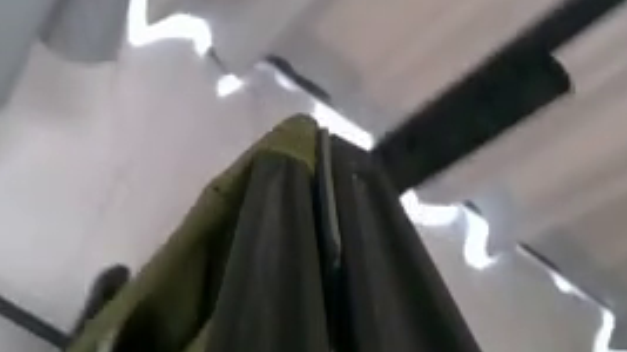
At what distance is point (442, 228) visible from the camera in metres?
1.519

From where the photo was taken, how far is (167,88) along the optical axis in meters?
1.257

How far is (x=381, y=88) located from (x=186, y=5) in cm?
37.7

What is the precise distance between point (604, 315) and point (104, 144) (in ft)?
3.563

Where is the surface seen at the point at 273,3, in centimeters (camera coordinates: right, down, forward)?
(-6.9, -27.8, 122.4)

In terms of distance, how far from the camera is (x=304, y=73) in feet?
4.611

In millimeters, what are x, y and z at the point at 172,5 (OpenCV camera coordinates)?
(-235, -279, 1230)

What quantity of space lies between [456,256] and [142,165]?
2.200 ft

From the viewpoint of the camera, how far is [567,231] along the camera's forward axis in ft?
4.879

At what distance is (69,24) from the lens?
2.328 feet

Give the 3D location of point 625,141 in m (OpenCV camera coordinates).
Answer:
(0.514, -0.057, 1.308)

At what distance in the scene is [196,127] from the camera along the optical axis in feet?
4.112

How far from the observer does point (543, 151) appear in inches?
53.85

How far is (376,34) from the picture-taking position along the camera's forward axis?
1.297 metres

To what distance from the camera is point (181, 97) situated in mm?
1268

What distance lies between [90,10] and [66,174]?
1.369 ft
